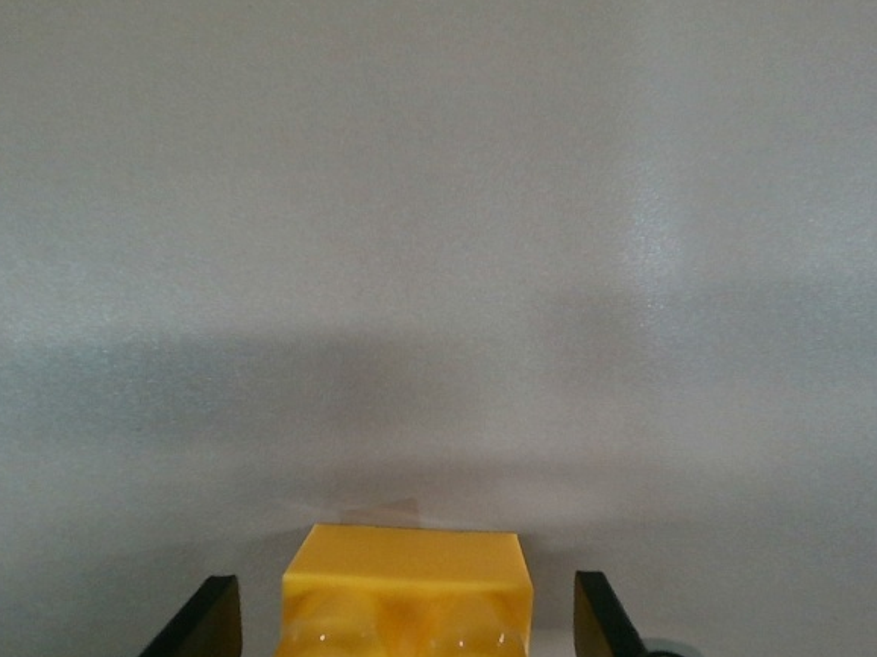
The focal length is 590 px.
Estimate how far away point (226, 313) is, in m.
0.174
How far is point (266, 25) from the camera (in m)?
0.169
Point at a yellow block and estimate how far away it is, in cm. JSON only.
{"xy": [396, 612], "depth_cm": 14.8}
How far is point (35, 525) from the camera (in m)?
0.177
